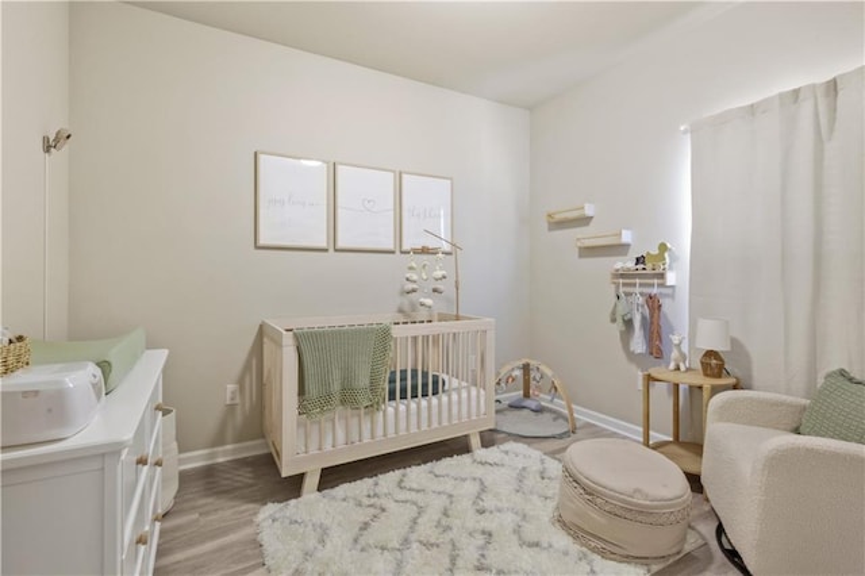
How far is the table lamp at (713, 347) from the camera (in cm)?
204.3
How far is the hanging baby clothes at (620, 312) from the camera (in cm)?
266.6
